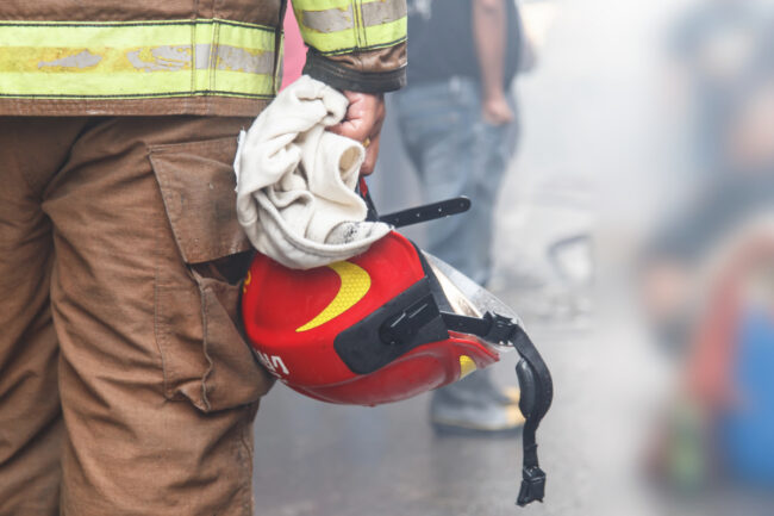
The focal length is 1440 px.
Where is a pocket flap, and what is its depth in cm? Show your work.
Position in the image: (200, 197)
Opposite edges: (187, 143), (216, 259)
Span in pixels = √((216 − 187)² + (259 − 143)²) = 120 px
Real span ≈ 11.5 cm
Distance from the camera = focal length × real span / span in pixels = 1440 × 11.5 / 120 = 138.0 cm
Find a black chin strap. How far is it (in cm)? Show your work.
Position in the image: (529, 389)
Opposite edges: (491, 312), (541, 501)
Span in pixels = √((541 − 491)² + (501 − 312)²) = 196 px
Real span ≈ 19.5 cm
Distance from the camera = focal length × real span / span in pixels = 1440 × 19.5 / 196 = 143.3 cm
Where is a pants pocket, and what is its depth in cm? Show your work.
Position in the image: (201, 279)
Opposite edges: (192, 143), (213, 410)
Span in pixels = √((213 − 192)² + (410 − 143)²) = 268 px
Real span ≈ 26.0 cm
Distance from the camera = focal length × real span / span in pixels = 1440 × 26.0 / 268 = 139.7 cm
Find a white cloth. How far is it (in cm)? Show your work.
Position in the image: (303, 180)
Opposite edges: (291, 85), (314, 266)
Span in pixels = √((314 − 291)² + (266 − 85)²) = 182 px
Real span ≈ 17.4 cm
Distance from the camera = focal length × real span / span in pixels = 1440 × 17.4 / 182 = 137.7 cm
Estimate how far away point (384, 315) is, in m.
1.40
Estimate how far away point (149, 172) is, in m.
1.38
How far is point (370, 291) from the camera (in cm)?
140.6
